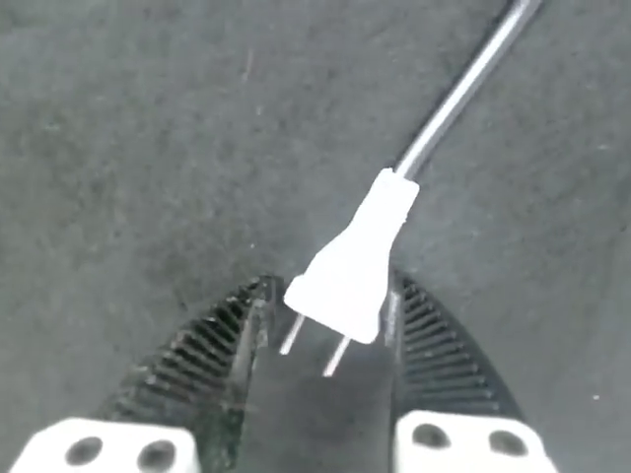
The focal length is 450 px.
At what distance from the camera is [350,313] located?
11.7 centimetres

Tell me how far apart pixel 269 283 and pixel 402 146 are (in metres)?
0.05

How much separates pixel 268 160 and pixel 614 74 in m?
0.08

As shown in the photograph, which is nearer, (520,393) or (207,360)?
(207,360)

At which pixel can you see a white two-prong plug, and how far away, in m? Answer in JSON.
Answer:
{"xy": [357, 252], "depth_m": 0.117}

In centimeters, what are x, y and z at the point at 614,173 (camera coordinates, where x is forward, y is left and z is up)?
(10.9, -7.4, 1.4)

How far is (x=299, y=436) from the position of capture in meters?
0.14

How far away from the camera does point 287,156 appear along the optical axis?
0.11 metres

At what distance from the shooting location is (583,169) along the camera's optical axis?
0.11 meters

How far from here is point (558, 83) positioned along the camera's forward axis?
9.9 centimetres

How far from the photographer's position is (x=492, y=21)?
0.310 ft

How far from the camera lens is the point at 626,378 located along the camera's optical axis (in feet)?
0.44

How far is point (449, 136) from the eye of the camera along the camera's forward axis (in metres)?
0.10

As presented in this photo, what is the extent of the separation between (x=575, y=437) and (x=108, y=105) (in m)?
0.17

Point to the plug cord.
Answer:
(464, 89)

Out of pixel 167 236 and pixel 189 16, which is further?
pixel 167 236

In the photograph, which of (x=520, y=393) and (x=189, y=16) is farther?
(x=520, y=393)

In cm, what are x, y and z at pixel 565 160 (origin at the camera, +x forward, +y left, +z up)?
(10.7, -6.1, 1.7)

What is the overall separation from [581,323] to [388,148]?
77mm
